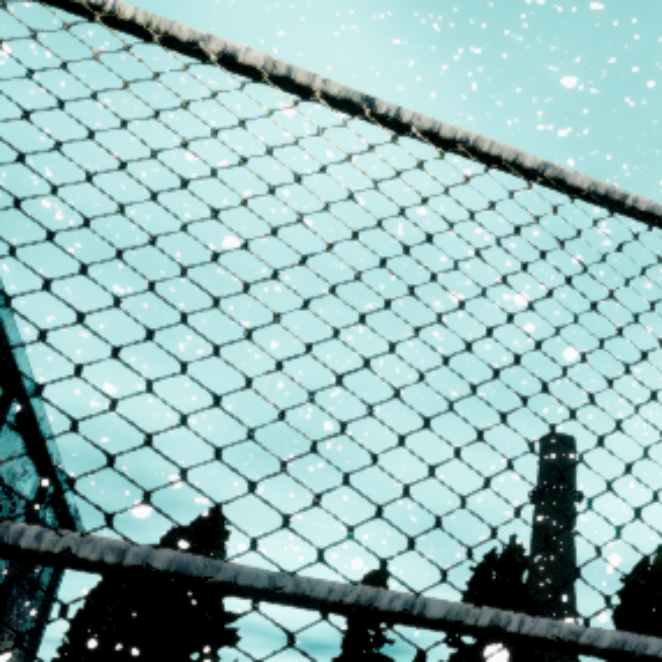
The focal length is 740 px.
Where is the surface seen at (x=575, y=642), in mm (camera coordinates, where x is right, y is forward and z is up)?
(629, 1725, -804)

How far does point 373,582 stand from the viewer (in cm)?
3337

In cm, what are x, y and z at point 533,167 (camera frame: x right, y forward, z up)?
(72, 262, 54)

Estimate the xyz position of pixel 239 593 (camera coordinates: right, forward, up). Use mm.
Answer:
(-200, 1697, -611)

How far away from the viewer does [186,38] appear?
259 cm

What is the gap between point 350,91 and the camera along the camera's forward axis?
2.61 metres

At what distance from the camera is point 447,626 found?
170cm

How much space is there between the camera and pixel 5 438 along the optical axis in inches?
1313

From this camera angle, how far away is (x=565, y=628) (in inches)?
68.1

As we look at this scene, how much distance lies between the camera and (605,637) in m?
1.72

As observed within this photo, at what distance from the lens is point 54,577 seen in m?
48.6

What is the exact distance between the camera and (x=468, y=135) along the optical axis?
261 centimetres
